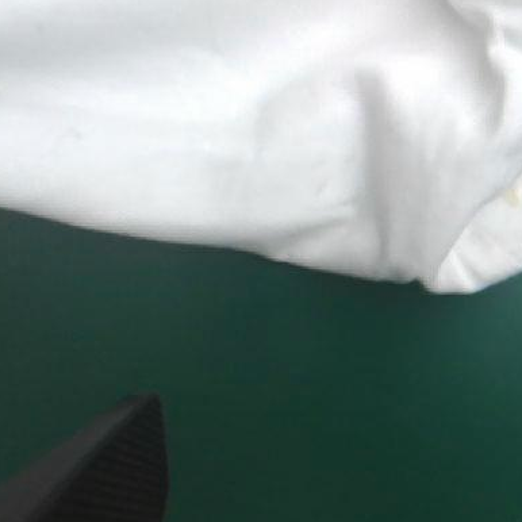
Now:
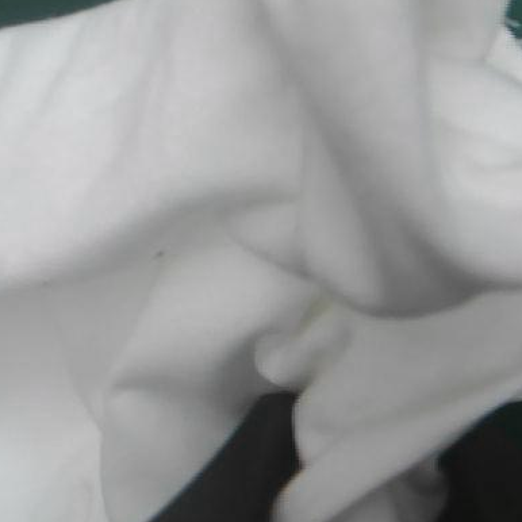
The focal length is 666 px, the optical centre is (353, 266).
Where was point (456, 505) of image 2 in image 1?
on the gripper
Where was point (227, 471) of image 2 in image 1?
on the gripper
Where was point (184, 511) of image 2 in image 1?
on the gripper
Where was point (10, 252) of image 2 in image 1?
out of view
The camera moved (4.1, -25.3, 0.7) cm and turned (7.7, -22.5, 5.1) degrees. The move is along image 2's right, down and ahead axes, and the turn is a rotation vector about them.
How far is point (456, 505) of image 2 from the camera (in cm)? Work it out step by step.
Same point in image 1: it moves with the camera, so can't triangulate
Estimated depth: about 9.6 cm
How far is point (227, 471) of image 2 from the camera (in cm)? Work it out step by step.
Same point in image 1: it moves with the camera, so can't triangulate
Estimated depth: about 9.1 cm
